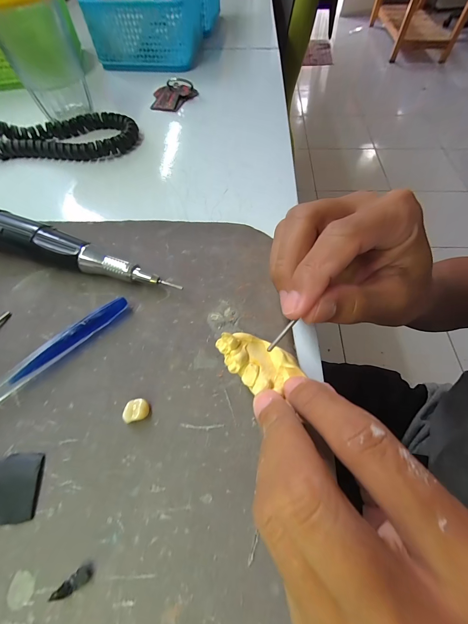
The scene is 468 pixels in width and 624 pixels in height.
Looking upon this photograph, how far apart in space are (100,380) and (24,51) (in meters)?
0.341

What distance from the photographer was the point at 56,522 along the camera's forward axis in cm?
11.7

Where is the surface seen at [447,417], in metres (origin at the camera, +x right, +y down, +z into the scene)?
(0.261, 0.128, 0.324)

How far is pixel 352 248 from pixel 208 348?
0.094 metres

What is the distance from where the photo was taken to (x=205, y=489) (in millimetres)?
124

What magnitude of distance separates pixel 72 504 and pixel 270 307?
5.62 inches

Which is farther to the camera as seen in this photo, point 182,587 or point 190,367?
point 190,367

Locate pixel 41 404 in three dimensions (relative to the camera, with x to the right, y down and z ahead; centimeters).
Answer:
(-10.4, 5.0, 14.3)

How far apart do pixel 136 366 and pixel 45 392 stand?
1.95 inches

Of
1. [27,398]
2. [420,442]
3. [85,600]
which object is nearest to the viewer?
[85,600]

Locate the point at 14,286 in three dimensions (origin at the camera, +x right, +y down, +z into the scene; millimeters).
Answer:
(-151, -17, 183)

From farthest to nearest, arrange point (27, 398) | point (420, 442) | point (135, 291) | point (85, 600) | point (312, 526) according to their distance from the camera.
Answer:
point (420, 442) > point (135, 291) > point (27, 398) > point (85, 600) > point (312, 526)

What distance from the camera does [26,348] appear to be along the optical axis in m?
0.160

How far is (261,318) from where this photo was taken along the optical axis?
169 millimetres

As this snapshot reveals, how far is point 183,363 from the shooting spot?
154 mm

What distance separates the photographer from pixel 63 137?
0.279 metres

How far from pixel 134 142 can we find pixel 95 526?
0.309 meters

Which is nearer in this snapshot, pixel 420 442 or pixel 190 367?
pixel 190 367

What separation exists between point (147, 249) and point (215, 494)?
0.532 feet

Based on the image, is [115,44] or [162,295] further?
[115,44]

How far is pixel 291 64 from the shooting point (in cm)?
83.8

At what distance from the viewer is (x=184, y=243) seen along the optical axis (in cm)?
20.1

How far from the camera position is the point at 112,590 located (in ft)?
0.348
